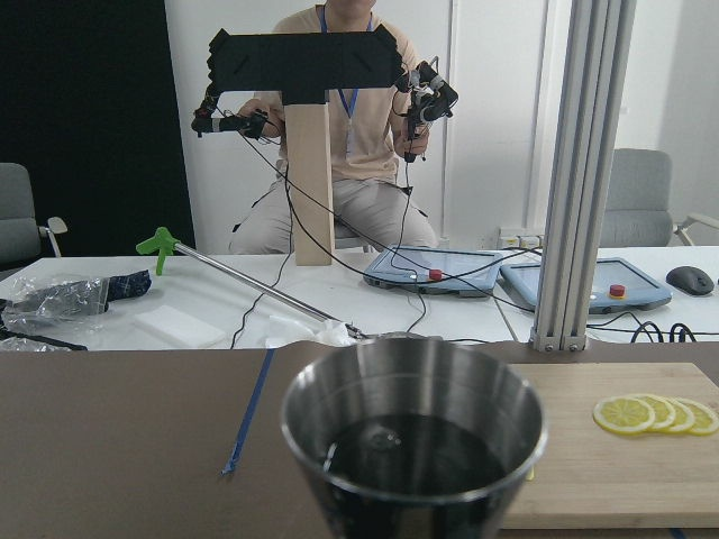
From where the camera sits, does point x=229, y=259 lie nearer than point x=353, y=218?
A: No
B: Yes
B
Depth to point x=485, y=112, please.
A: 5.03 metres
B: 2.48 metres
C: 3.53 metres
B
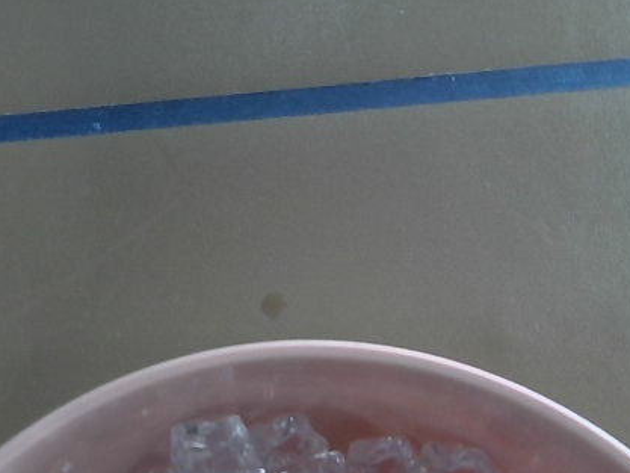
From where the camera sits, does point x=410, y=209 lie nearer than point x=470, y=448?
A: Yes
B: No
B
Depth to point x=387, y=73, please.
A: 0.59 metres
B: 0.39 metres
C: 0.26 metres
C
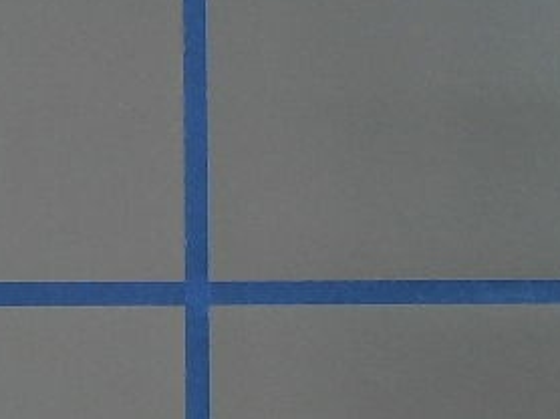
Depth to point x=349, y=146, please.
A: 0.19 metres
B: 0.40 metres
B
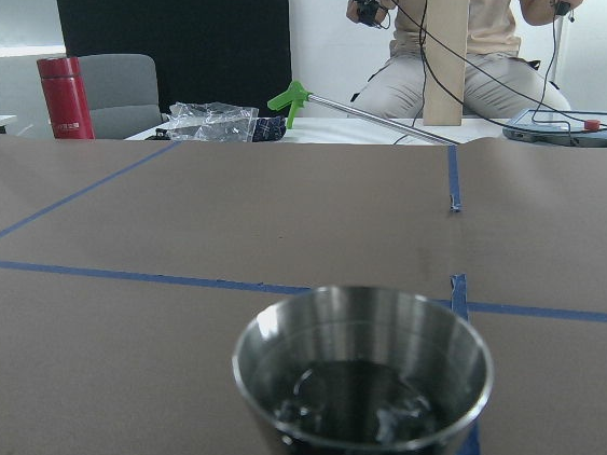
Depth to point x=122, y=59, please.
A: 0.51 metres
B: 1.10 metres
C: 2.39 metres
C
